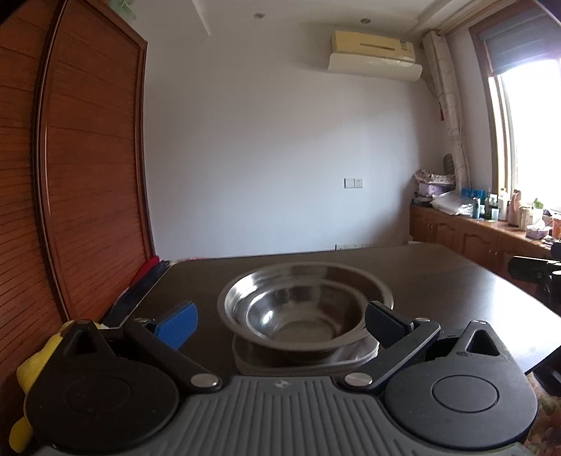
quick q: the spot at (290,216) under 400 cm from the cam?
Yep
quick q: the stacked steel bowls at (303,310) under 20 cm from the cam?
Nope
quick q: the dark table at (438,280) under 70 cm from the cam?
Yep
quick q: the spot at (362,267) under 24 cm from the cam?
Nope
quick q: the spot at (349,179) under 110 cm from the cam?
Nope
